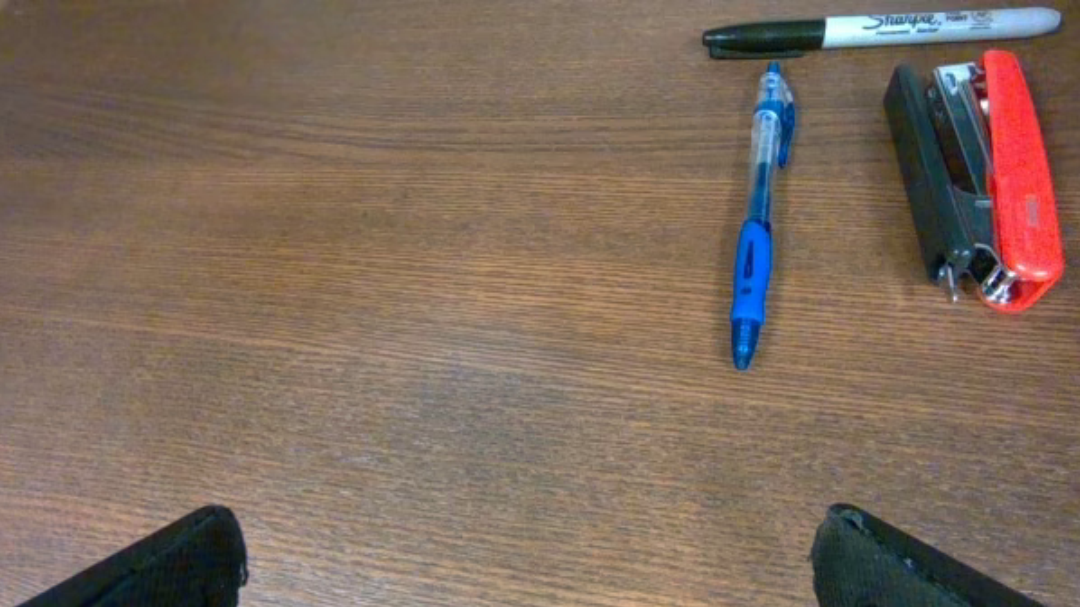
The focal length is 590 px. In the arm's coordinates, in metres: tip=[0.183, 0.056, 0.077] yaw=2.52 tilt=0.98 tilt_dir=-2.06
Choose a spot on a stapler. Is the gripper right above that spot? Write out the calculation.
Stapler: at (961, 118)
Going straight down, the gripper lands at: (592, 590)
Offset right in the image ≈ 0.139 m
Offset up in the image ≈ 0.150 m
Image right, in the arm's axes = (cos(yaw), sin(yaw)) = (cos(2.52), sin(2.52)) = (-0.813, 0.582)
Image up, in the arm's axes = (-sin(yaw), cos(yaw)) = (-0.582, -0.813)
Move = offset right * image right + offset up * image up = 0.139 * (-0.813, 0.582) + 0.150 * (-0.582, -0.813) = (-0.200, -0.041) m
New position = tip + move = (0.183, 0.056) + (-0.200, -0.041) = (-0.017, 0.015) m
Length of the move = sqrt((-0.200)^2 + (-0.041)^2) = 0.204 m
Lined up (within 0.02 m)? 0.204 >= 0.02, so no
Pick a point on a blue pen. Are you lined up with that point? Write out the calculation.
Blue pen: at (773, 123)
Going straight down, the gripper lands at: (592, 590)
Offset right in the image ≈ 0.080 m
Offset up in the image ≈ 0.169 m
Image right, in the arm's axes = (cos(yaw), sin(yaw)) = (cos(2.52), sin(2.52)) = (-0.813, 0.582)
Image up, in the arm's axes = (-sin(yaw), cos(yaw)) = (-0.582, -0.813)
Move = offset right * image right + offset up * image up = 0.080 * (-0.813, 0.582) + 0.169 * (-0.582, -0.813) = (-0.163, -0.091) m
New position = tip + move = (0.183, 0.056) + (-0.163, -0.091) = (0.020, -0.035) m
Length of the move = sqrt((-0.163)^2 + (-0.091)^2) = 0.187 m
Lined up (within 0.02 m)? 0.187 >= 0.02, so no
